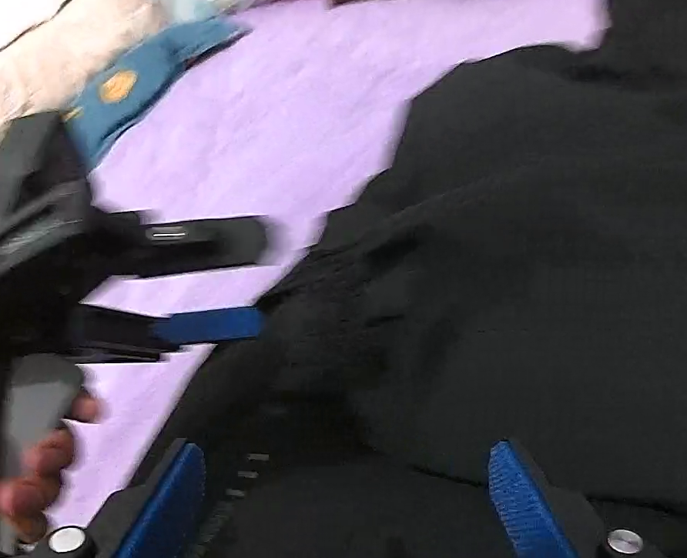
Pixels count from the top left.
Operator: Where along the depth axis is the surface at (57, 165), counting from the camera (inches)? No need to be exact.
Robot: The surface at (57, 165) sits 7 in from the camera.
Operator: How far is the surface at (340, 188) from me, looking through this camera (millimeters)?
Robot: The range from the camera to the surface at (340, 188) is 423 mm.
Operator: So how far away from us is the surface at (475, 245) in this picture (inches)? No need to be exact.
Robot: From where the picture was taken, the surface at (475, 245) is about 11 in away.
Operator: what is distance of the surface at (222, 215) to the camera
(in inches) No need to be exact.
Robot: The estimated depth of the surface at (222, 215) from the camera is 19 in.
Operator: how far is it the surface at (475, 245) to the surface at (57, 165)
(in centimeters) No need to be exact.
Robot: The direct distance between the surface at (475, 245) and the surface at (57, 165) works out to 23 cm.
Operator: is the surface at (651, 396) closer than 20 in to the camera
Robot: Yes.
